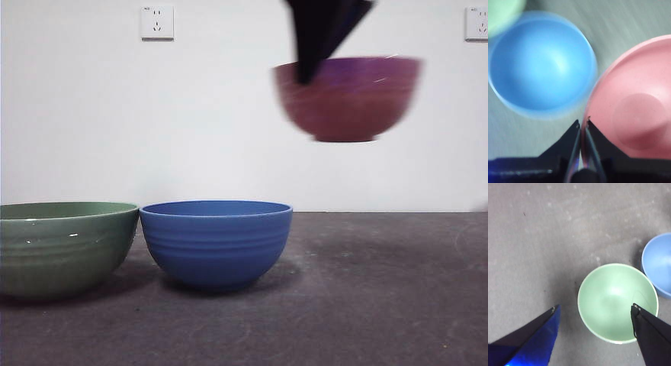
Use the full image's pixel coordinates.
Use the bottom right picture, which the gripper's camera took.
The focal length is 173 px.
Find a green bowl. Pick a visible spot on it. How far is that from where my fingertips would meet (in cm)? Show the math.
Where the fingertips would meet: at (596, 309), depth ≈ 13.3 cm
Green bowl: at (618, 301), depth ≈ 39.2 cm
Ahead = object depth − fingertip depth = 39.2 − 13.3 = 25.9 cm
Right of the fingertips ≈ 5.0 cm
Down from the fingertips ≈ 3.5 cm
Total distance = √(ahead² + right² + down²) = √(25.9² + 5.0² + 3.5²) = 26.6 cm
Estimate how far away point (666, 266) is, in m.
0.433
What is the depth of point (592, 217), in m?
0.516
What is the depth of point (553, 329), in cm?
11.5
